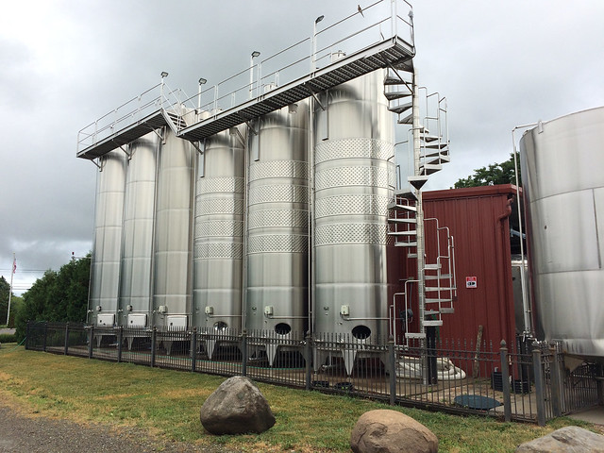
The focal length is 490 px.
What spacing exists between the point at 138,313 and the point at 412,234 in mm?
15930

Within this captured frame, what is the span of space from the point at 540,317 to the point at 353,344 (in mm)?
4689

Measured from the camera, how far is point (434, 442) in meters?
7.59

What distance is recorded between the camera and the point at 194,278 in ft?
71.9

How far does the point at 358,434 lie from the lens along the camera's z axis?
7.75 m

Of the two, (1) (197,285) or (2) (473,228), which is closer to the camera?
(2) (473,228)

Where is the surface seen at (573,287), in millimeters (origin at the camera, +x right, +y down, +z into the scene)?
(6156, 1381, 11133)

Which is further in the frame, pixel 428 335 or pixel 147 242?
pixel 147 242

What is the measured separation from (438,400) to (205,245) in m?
13.5

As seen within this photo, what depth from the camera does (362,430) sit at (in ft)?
25.3

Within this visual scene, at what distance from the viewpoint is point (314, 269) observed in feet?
57.2

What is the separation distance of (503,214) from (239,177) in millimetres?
11275

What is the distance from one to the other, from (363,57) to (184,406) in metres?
11.7

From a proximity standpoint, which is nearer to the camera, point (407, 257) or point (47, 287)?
point (407, 257)

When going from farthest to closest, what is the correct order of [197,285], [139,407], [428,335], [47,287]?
[47,287] > [197,285] > [428,335] > [139,407]

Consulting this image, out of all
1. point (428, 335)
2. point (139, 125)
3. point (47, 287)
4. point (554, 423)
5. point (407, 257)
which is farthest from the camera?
point (47, 287)

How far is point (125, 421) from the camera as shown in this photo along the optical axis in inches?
415

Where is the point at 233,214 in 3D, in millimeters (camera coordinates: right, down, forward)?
(-3044, -525, 21828)

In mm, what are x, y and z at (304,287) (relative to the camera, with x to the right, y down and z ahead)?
(91, 2338, 18844)

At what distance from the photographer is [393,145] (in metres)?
17.8

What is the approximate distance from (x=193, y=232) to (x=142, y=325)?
6174 millimetres

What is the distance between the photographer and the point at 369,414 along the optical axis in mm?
7984

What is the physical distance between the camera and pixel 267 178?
64.5ft
